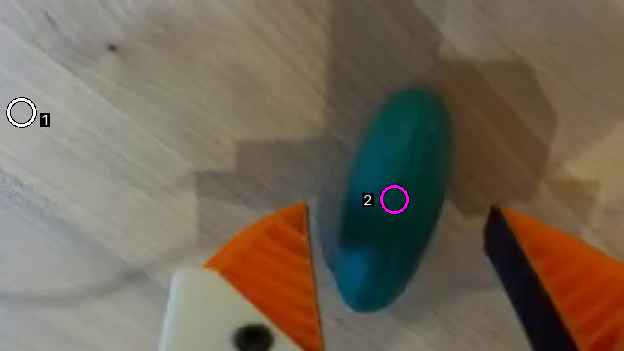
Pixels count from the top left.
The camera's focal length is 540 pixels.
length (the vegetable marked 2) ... 82 mm
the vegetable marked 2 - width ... 31 mm
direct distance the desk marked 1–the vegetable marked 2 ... 129 mm
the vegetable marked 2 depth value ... 170 mm
